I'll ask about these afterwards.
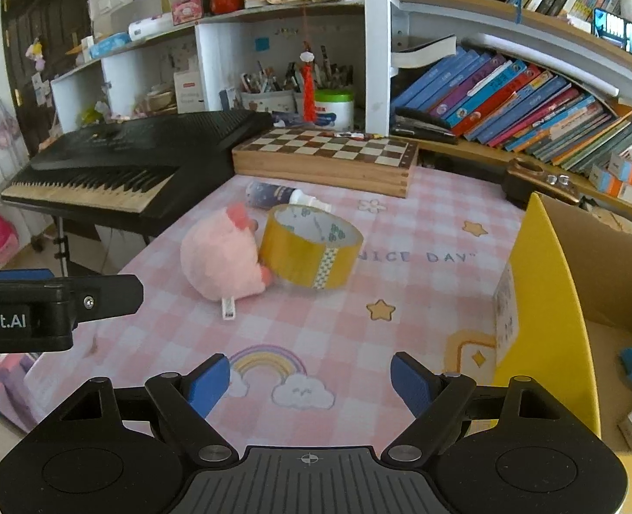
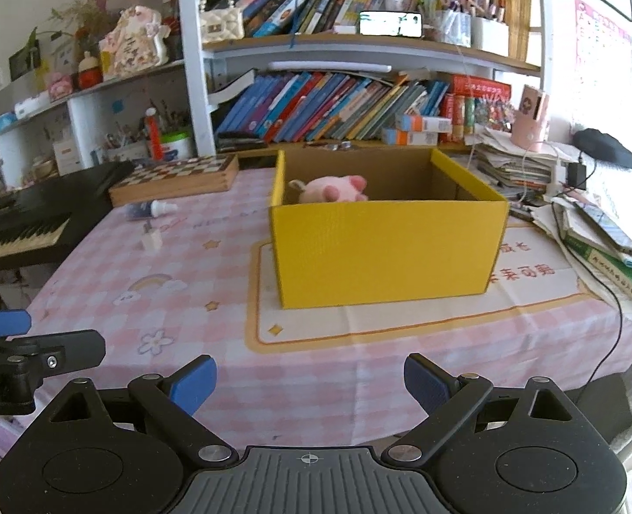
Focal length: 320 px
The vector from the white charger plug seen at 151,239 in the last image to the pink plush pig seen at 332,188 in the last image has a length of 283 millimeters.
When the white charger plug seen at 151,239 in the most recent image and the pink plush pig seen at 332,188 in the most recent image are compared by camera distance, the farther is the white charger plug.
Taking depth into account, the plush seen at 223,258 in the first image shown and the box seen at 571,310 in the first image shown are 242 millimeters apart.
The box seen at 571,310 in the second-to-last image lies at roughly 123 millimeters from the camera.
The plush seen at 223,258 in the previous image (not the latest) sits 256 millimeters from the camera.
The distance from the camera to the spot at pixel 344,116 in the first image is 616 millimeters.
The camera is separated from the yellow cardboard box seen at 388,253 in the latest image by 302 millimeters.
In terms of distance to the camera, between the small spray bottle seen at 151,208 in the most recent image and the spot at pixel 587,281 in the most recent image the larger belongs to the small spray bottle seen at 151,208 in the most recent image.
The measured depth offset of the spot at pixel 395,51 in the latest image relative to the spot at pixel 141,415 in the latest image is 662 millimeters.
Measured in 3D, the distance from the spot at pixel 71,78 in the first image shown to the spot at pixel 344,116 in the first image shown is 1101 millimeters.
